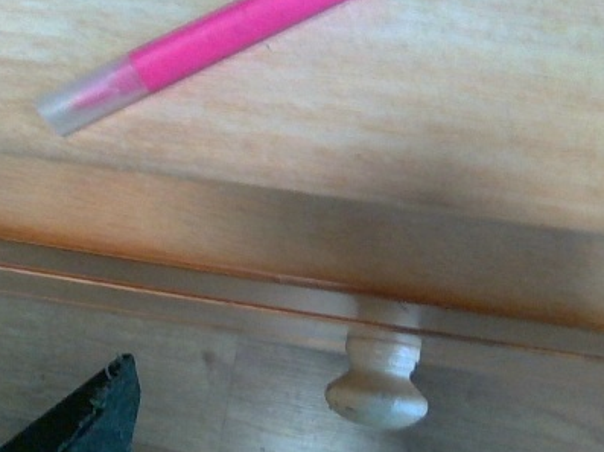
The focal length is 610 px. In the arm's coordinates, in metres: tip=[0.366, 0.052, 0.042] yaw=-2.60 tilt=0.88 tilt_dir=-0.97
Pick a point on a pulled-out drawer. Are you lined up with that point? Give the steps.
Pulled-out drawer: pixel (476, 248)
Going straight down, the gripper lands at: (370, 394)
Gap right in the image ≈ 0.015 m
Gap up in the image ≈ 0.015 m
Image right, in the arm's axes = (cos(yaw), sin(yaw)) = (cos(-2.60), sin(-2.60)) = (-0.857, -0.516)
Image up, in the arm's axes = (-sin(yaw), cos(yaw)) = (0.516, -0.857)
Move = gap right * image right + gap up * image up = 0.015 * (-0.857, -0.516) + 0.015 * (0.516, -0.857) = (-0.005, -0.021) m
Goal = tip + move = (0.366, 0.052) + (-0.005, -0.021) = (0.361, 0.031) m
Distance to move = sqrt((-0.005)^2 + (-0.021)^2) = 0.022 m
Lined up (within 0.02 m)? 0.022 >= 0.02, so no
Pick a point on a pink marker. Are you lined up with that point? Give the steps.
Pink marker: pixel (225, 31)
Going straight down, the gripper lands at: (370, 394)
Gap right in the image ≈ -0.048 m
Gap up in the image ≈ 0.121 m
Image right, in the arm's axes = (cos(yaw), sin(yaw)) = (cos(-2.60), sin(-2.60)) = (-0.857, -0.516)
Image up, in the arm's axes = (-sin(yaw), cos(yaw)) = (0.516, -0.857)
Move = gap right * image right + gap up * image up = -0.048 * (-0.857, -0.516) + 0.121 * (0.516, -0.857) = (0.104, -0.079) m
Goal = tip + move = (0.366, 0.052) + (0.104, -0.079) = (0.470, -0.027) m
Distance to move = sqrt(0.104^2 + (-0.079)^2) = 0.131 m
Lined up (within 0.02 m)? 0.131 >= 0.02, so no
